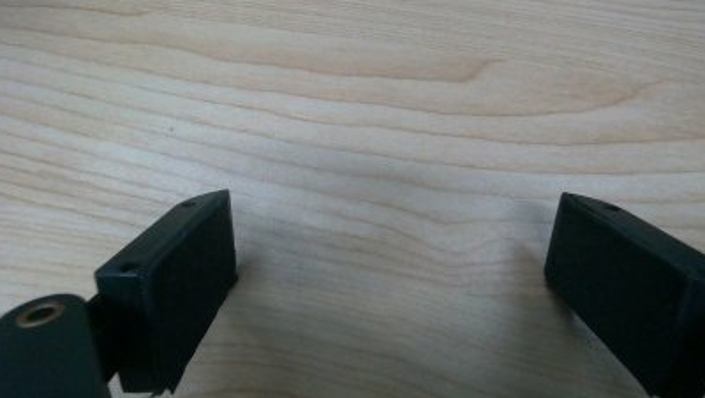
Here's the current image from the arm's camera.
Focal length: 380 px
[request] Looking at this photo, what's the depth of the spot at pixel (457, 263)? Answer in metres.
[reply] 0.102 m
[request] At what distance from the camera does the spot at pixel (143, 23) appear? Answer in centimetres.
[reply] 14.5 cm
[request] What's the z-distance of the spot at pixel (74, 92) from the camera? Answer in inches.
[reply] 5.1 in
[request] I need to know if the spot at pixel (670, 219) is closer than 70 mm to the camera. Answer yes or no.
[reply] no
